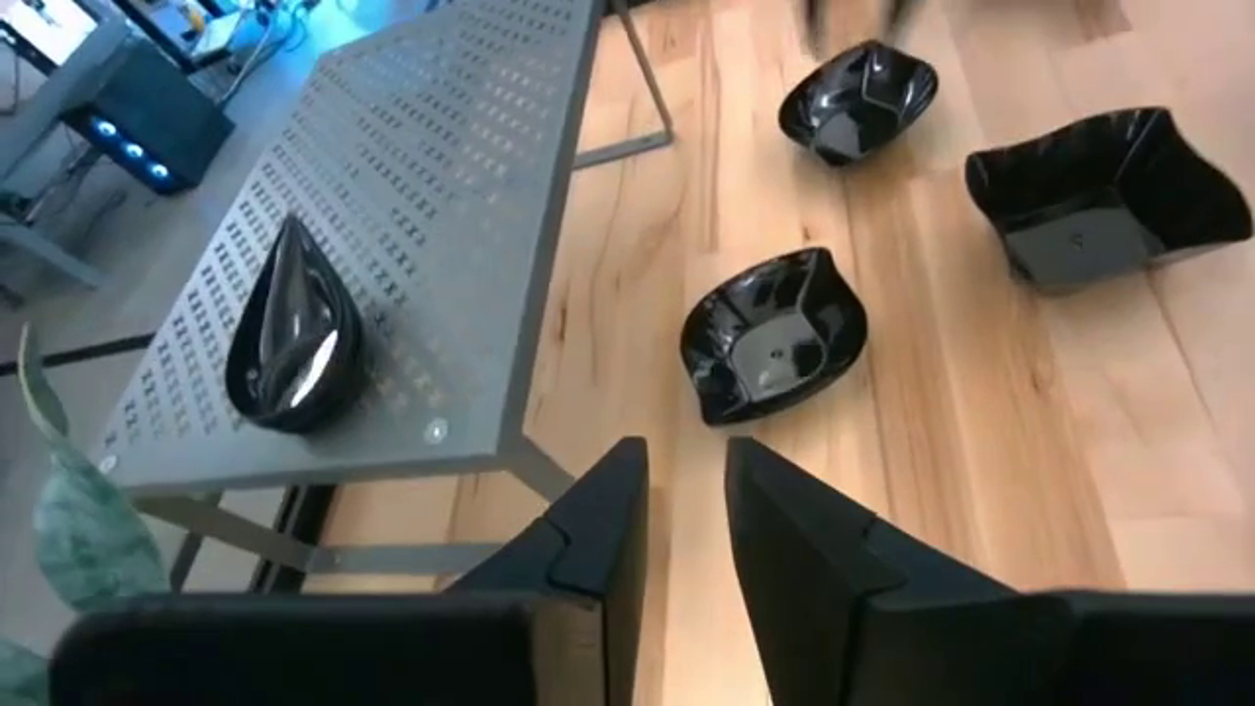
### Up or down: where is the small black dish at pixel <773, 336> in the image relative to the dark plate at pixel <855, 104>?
Down

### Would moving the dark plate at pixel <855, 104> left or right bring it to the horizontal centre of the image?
Left

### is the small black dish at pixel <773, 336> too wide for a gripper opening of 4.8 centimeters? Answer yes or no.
Yes

